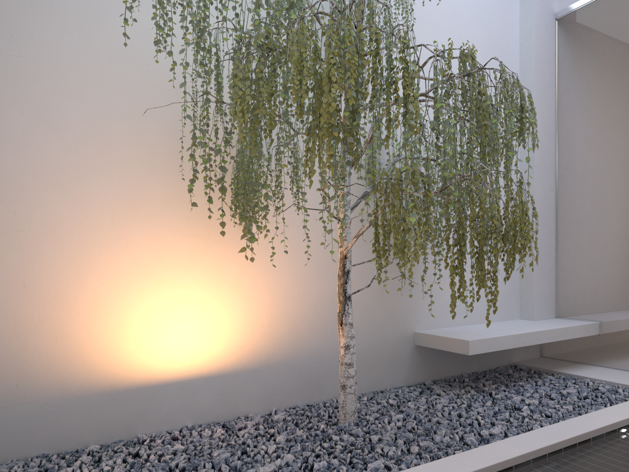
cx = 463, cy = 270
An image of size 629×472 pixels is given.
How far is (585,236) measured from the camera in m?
4.56

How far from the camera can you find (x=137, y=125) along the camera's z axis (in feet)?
9.58

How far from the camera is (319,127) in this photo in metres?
2.25

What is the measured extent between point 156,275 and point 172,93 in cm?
107

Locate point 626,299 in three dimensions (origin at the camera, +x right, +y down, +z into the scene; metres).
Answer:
(1.37, 0.23, 4.24)

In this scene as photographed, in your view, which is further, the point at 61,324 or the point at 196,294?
the point at 196,294

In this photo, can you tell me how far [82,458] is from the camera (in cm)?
259

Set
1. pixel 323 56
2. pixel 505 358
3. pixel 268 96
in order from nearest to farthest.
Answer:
pixel 268 96
pixel 323 56
pixel 505 358

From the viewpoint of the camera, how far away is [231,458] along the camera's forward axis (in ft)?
8.38

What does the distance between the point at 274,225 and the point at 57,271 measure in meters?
1.16

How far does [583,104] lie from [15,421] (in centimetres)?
443

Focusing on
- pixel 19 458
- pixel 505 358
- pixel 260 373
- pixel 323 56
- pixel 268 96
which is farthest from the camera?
pixel 505 358

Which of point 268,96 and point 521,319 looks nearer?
point 268,96

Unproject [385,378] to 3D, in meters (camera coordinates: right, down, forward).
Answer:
(-0.55, 0.82, 3.93)

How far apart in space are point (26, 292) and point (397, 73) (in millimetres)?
2191

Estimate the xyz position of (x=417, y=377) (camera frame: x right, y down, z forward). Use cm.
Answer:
(-32, 84, 411)

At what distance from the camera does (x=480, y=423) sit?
3.03 metres

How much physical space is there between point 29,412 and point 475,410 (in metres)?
2.40

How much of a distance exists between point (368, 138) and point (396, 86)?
0.90m

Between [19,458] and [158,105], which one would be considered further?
[158,105]

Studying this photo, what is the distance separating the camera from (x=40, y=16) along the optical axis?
8.71 ft

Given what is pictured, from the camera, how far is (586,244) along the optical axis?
4548 mm

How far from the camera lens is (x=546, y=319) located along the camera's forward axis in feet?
15.6
